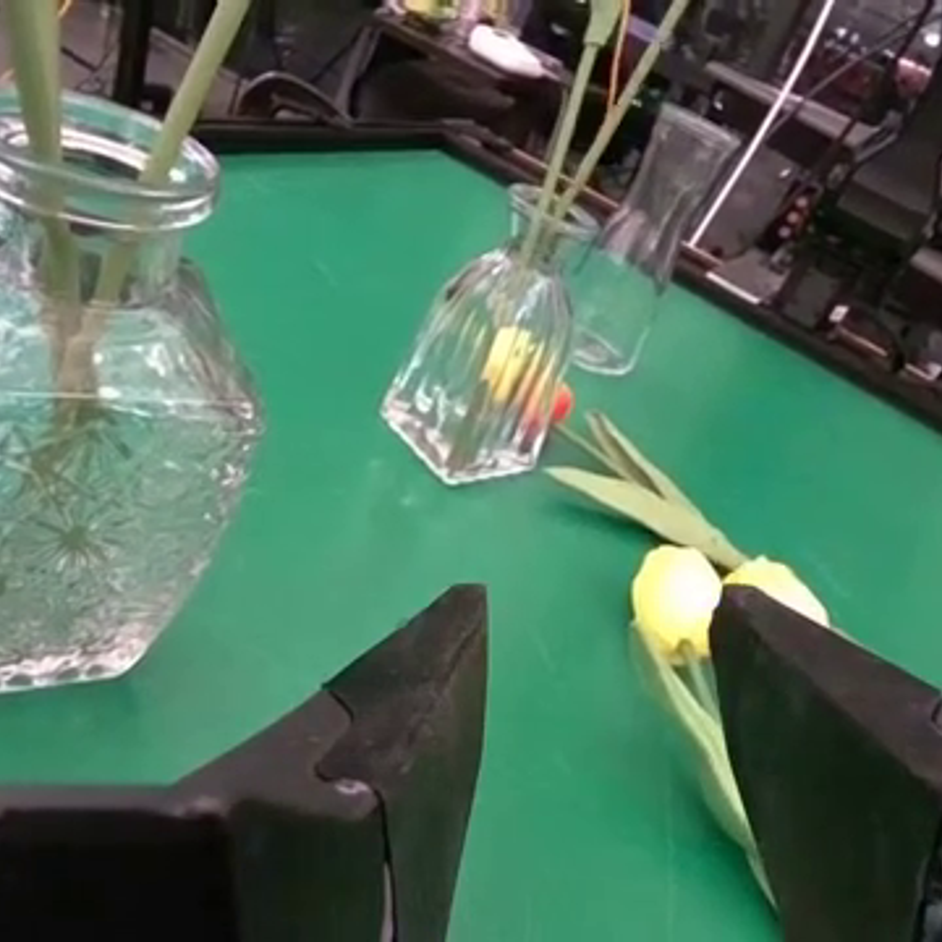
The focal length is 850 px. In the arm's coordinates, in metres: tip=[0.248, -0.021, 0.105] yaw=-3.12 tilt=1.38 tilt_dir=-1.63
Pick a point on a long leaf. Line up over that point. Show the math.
Long leaf: at (639, 506)
Going straight down, the gripper lands: below the image
Offset right in the image ≈ 0.095 m
Offset up in the image ≈ 0.218 m
Image right, in the arm's axes = (cos(yaw), sin(yaw)) = (cos(-3.12), sin(-3.12)) = (-1.000, -0.022)
Image up, in the arm's axes = (-sin(yaw), cos(yaw)) = (0.022, -1.000)
Move = offset right × image right + offset up × image up = 0.095 × (-1.000, -0.022) + 0.218 × (0.022, -1.000) = (-0.090, -0.220) m
Goal = tip + move = (0.248, -0.021) + (-0.090, -0.220) = (0.158, -0.241) m
Length of the move = √((-0.090)² + (-0.220)²) = 0.238 m
Lined up before the move (within 0.02 m)? 0.238 ≥ 0.02, so no
